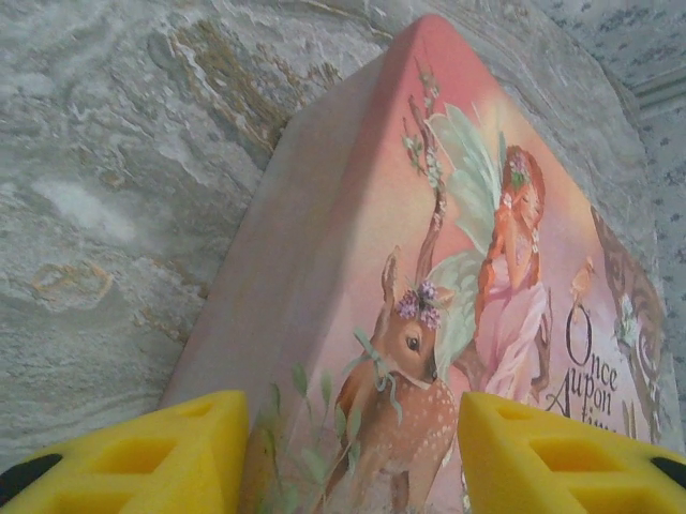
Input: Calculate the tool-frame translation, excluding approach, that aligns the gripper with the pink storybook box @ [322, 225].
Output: Left 8 mm and up 28 mm.
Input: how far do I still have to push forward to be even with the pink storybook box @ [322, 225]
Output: 42 mm.
